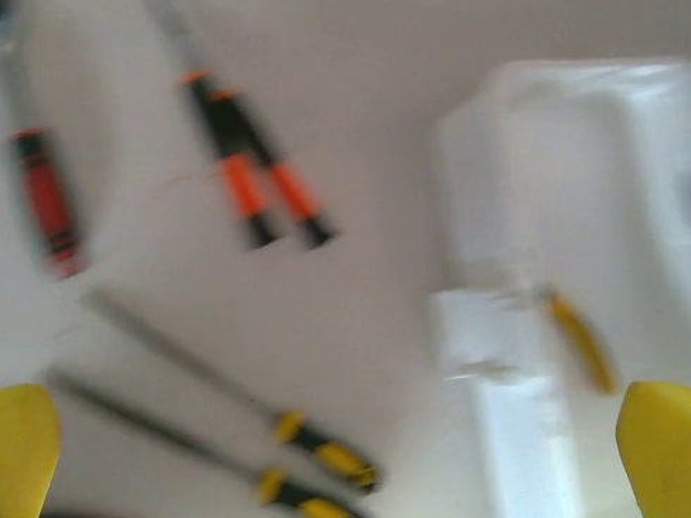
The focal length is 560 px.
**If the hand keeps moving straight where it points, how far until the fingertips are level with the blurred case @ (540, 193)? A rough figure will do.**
Estimated 0.25 metres.

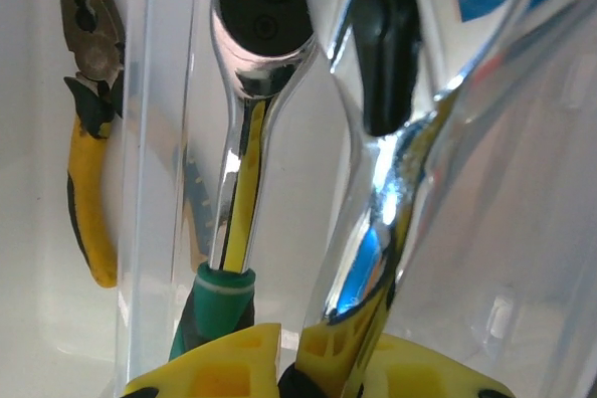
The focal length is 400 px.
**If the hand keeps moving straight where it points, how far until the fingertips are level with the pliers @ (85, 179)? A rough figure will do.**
Estimated 0.09 metres.

